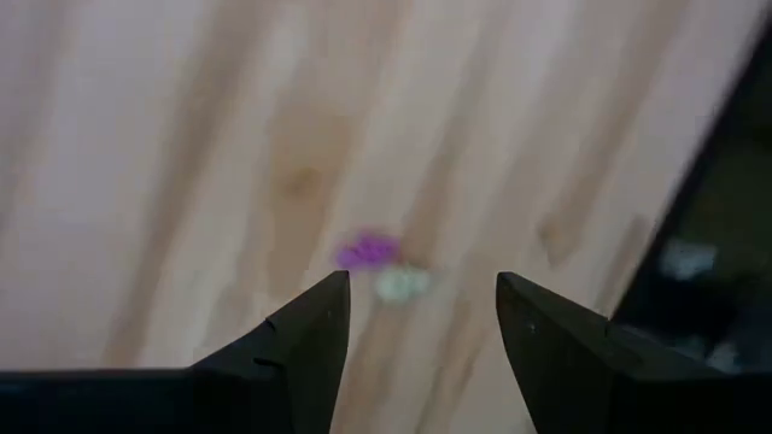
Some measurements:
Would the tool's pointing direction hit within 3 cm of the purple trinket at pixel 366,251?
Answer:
No
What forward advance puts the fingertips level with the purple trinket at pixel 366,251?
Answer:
4.3 in
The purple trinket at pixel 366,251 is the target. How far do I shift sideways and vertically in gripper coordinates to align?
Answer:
Left by 0.9 in and down by 1.5 in
